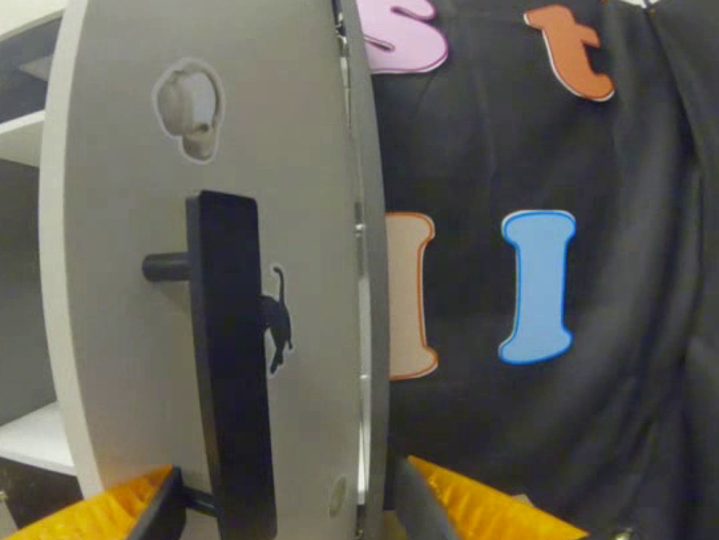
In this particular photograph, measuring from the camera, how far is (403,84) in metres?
0.656

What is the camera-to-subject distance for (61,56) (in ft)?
0.317

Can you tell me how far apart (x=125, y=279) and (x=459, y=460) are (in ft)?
2.398

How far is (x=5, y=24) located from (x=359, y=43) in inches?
17.92

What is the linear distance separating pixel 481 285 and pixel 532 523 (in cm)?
59.6

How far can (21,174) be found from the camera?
1.527ft

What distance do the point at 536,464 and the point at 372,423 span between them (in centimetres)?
56.8

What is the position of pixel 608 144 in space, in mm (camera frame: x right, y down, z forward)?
(464, -259, 647)

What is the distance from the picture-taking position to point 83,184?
10.5cm

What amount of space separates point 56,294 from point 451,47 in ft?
2.495

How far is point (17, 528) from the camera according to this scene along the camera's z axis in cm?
33.2

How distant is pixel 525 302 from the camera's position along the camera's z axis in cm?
66.6

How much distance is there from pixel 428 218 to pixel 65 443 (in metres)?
0.626

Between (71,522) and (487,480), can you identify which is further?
(487,480)

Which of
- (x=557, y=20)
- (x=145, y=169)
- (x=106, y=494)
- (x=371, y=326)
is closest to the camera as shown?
(x=106, y=494)

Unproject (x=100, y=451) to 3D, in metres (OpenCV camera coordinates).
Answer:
(-0.078, 0.064, 0.102)

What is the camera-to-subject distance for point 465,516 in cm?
10.2

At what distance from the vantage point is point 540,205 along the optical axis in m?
0.658

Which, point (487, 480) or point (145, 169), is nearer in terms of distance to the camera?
point (145, 169)

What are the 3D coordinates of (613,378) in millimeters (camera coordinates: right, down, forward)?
(477, 209, 655)

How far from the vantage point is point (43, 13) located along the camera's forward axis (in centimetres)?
30.9

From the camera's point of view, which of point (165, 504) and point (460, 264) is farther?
point (460, 264)

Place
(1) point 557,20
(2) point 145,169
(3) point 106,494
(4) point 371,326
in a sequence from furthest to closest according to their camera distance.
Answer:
(1) point 557,20 > (4) point 371,326 > (2) point 145,169 > (3) point 106,494
